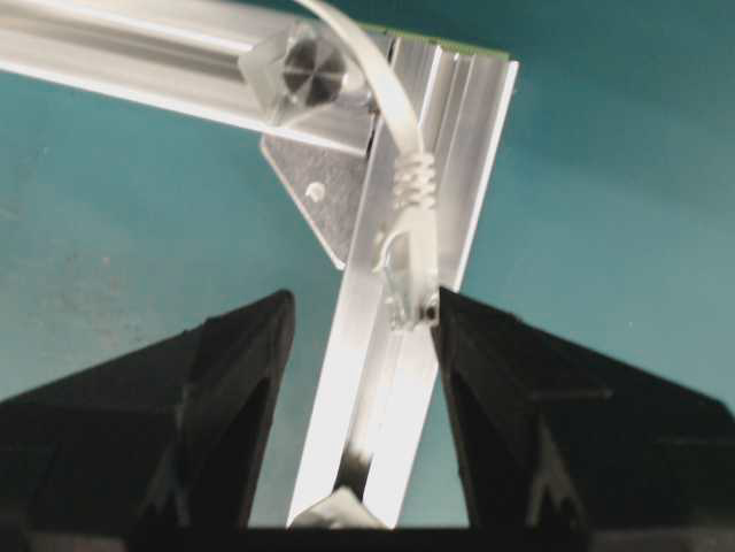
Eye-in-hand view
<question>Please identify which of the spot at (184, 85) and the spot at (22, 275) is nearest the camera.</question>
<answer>The spot at (184, 85)</answer>
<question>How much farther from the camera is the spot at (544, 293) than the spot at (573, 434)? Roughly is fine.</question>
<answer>128 mm</answer>
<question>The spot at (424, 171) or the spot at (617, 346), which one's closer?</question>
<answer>The spot at (424, 171)</answer>
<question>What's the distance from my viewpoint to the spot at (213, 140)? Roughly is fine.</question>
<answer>219 mm</answer>
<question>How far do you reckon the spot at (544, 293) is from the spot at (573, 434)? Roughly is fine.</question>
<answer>132 mm</answer>
